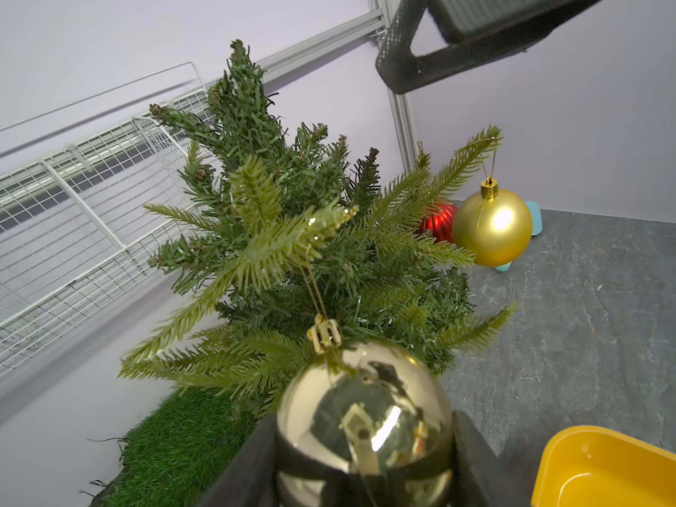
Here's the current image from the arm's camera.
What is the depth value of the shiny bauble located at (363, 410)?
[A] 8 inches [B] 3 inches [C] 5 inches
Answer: B
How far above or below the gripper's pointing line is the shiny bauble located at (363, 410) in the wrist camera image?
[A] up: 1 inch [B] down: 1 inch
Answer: A
